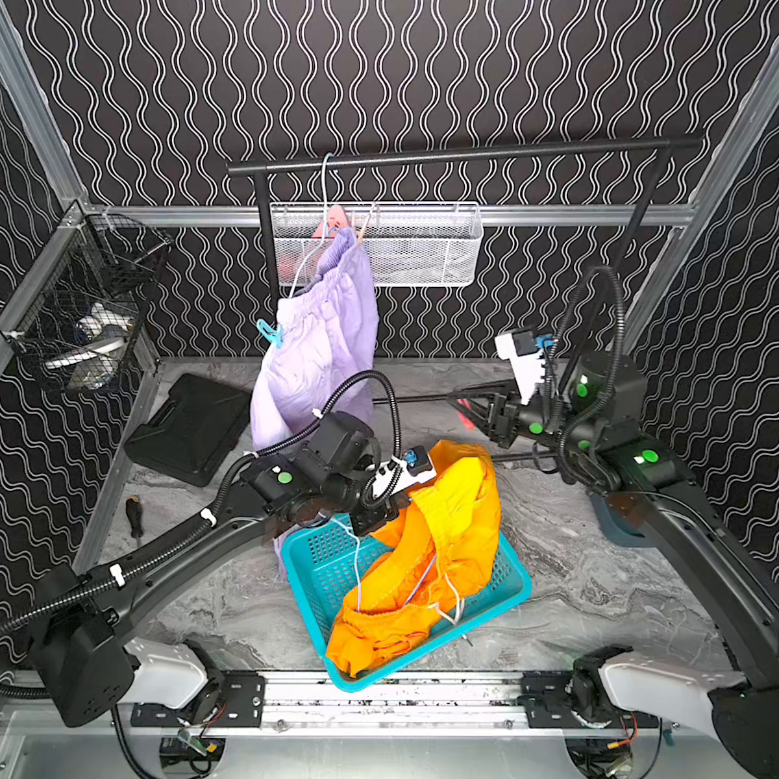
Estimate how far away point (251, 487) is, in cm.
53.0
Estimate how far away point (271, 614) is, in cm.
84.7
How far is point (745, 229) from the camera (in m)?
0.837
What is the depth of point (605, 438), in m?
0.536
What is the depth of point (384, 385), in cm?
61.6
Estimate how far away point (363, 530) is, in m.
0.662
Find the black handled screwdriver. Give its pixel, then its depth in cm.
(134, 507), 95.9 cm
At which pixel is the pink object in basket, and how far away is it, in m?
(337, 218), 0.901 m
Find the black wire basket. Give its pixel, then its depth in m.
(80, 329), 0.858 m
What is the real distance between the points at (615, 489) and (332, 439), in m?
0.312
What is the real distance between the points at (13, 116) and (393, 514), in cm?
88.4
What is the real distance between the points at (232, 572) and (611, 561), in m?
0.710
